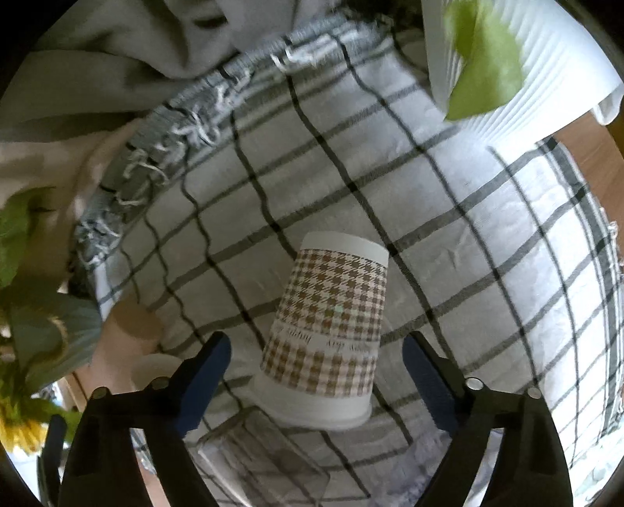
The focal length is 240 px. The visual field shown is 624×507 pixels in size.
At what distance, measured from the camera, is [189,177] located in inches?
7.71

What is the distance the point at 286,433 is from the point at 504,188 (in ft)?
0.87

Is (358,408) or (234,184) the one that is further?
(234,184)

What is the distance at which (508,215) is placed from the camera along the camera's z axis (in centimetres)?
13.4

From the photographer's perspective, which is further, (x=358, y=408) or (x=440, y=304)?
(x=440, y=304)

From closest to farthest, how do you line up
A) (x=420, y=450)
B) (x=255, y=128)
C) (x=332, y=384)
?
(x=332, y=384) → (x=420, y=450) → (x=255, y=128)

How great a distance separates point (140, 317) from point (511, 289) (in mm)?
322

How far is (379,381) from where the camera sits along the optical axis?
154 millimetres

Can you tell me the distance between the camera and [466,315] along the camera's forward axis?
0.14 metres

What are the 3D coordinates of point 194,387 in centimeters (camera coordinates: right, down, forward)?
(-4.3, 4.3, 7.1)

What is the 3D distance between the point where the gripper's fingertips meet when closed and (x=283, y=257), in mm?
67

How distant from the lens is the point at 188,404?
65mm

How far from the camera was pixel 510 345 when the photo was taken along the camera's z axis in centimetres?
13.0

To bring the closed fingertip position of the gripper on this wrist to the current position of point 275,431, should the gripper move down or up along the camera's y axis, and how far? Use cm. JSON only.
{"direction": "down", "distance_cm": 9.2}

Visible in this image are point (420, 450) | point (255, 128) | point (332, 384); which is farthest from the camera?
point (255, 128)

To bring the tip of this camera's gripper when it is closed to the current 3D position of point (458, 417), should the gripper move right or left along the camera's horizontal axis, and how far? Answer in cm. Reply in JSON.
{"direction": "right", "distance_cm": 4.5}

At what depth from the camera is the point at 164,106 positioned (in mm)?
157

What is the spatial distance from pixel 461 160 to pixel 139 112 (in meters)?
0.30

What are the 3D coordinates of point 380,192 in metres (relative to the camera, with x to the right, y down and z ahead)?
(0.046, -0.053, 0.159)

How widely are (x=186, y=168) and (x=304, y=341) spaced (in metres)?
0.20

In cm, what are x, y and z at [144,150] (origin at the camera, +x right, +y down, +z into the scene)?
(-17.1, -11.8, 17.4)

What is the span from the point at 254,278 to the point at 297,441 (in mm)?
143

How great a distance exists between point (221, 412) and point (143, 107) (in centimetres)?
30.1

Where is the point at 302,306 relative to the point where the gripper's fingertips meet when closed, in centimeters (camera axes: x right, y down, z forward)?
(-0.7, -1.8, -1.7)

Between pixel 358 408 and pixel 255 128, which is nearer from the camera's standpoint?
pixel 358 408

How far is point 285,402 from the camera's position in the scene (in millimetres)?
99

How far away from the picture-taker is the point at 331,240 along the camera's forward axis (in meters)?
0.12
